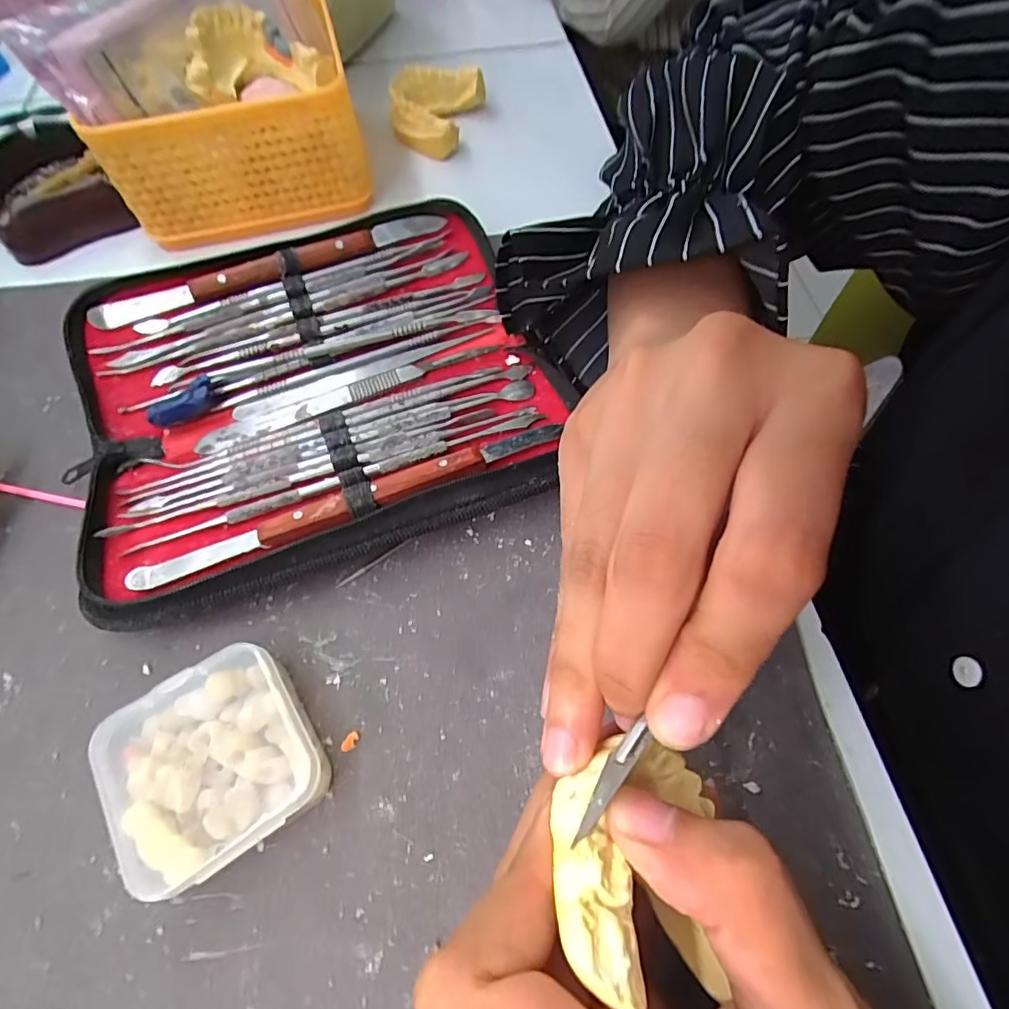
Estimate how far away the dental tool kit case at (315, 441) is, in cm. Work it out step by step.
Endpoints: (78, 560), (571, 394)
Actual size ≈ 22.5 cm
Size in the image = √((571 − 78)² + (560 − 394)²) = 520 px
Focal length ≈ 550 px
Distance from the camera = focal length × actual size ÷ size in the image = 550 × 22.5 ÷ 520 = 23.8 cm
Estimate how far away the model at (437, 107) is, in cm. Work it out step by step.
Endpoints: (389, 96), (486, 96)
Actual size ≈ 6.4 cm
Size in the image = 486 − 389 = 97 px
Distance from the camera = focal length × actual size ÷ size in the image = 550 × 6.4 ÷ 97 = 36.3 cm
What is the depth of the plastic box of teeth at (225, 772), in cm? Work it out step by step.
Endpoints: (106, 828), (310, 719)
Actual size ≈ 7.2 cm
Size in the image = √((310 − 106)² + (828 − 719)²) = 231 px
Distance from the camera = focal length × actual size ÷ size in the image = 550 × 7.2 ÷ 231 = 17.1 cm
